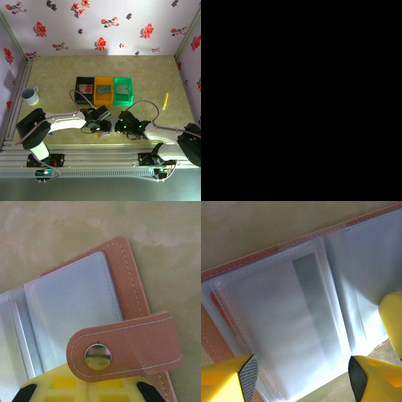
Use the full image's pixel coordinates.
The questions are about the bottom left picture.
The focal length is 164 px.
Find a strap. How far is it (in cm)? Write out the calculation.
Location: (128, 344)
Endpoints: (67, 361), (178, 339)
Size in pixels = √((178 − 67)² + (361 − 339)²) = 113 px
True size ≈ 4.0 cm
Depth = focal length × true size ÷ size in pixels = 164 × 4.0 ÷ 113 = 5.8 cm
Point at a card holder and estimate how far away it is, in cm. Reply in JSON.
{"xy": [74, 297], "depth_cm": 9.0}
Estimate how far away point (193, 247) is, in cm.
6.9
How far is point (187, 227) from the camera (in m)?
0.070
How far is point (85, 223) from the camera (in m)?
0.094
